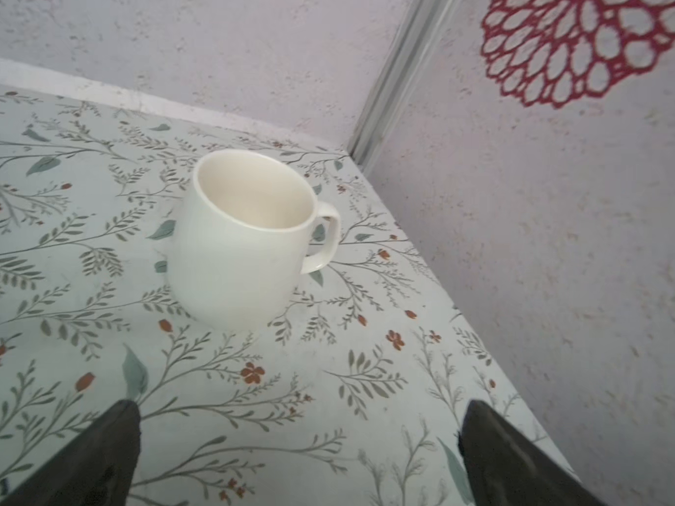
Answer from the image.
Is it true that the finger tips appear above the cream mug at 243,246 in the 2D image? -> No.
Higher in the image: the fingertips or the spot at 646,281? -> In the image, the spot at 646,281 appears higher than the fingertips.
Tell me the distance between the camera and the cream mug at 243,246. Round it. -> Around 18 centimeters.
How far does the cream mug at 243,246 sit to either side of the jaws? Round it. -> About 3 centimeters to the left, I think.
